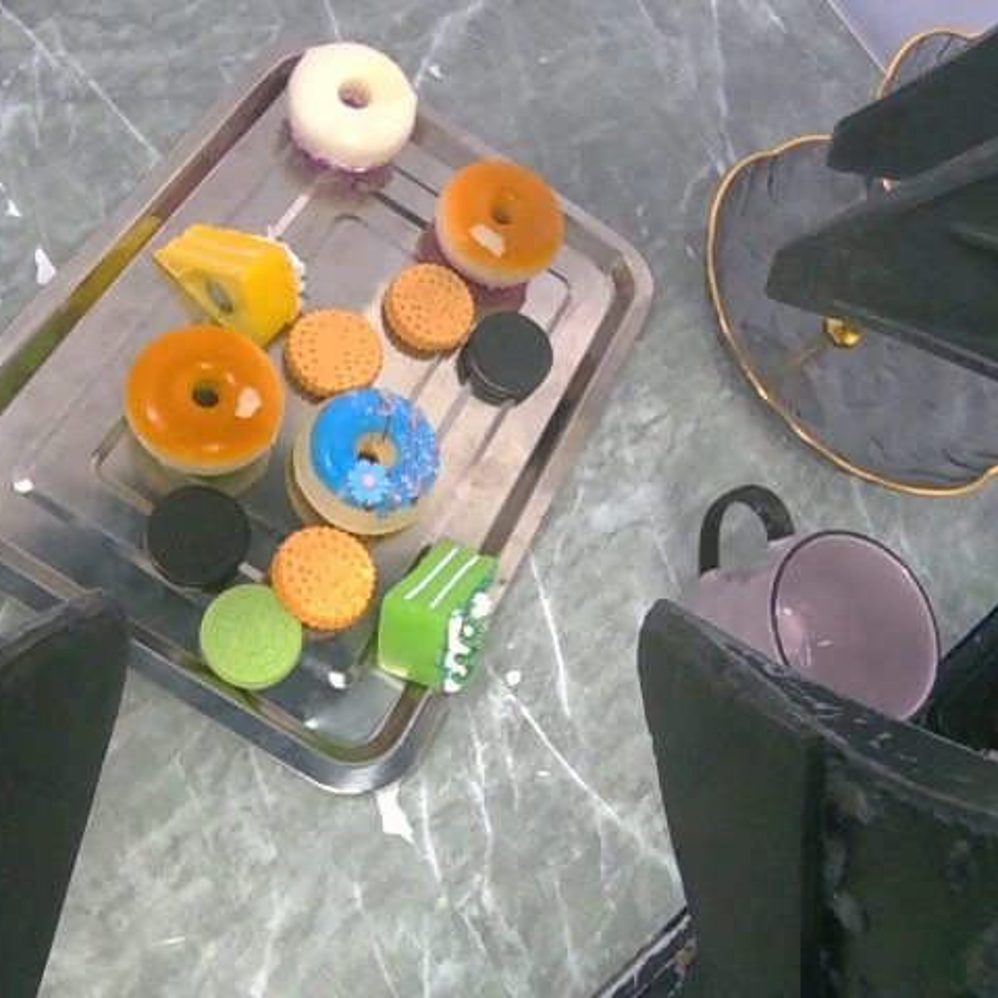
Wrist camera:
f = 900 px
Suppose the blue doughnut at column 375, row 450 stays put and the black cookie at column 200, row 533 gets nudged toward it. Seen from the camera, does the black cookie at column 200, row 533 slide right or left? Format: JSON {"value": "right"}
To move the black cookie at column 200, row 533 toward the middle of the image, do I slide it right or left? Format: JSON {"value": "right"}
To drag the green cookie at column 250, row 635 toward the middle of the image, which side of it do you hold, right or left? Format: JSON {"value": "right"}
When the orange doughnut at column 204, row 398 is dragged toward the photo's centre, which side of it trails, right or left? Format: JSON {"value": "left"}
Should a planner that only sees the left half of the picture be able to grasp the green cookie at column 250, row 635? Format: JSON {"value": "yes"}
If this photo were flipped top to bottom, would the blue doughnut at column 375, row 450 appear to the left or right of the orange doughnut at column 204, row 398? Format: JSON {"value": "right"}
